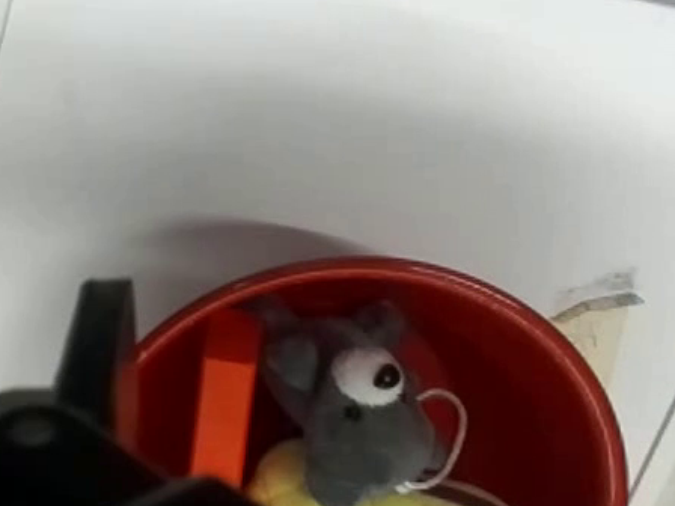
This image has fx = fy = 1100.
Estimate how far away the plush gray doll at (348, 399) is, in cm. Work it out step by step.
Actual span ~ 5.3 cm
Edge pixels: (325, 318), (375, 494)
Span in pixels = sqrt((375 - 325)**2 + (494 - 318)**2) = 183 px
Depth = focal length * actual span / span in pixels = 1100 * 5.3 / 183 = 31.9 cm
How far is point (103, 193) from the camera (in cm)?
33.6
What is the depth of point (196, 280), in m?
0.346
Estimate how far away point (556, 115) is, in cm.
33.4
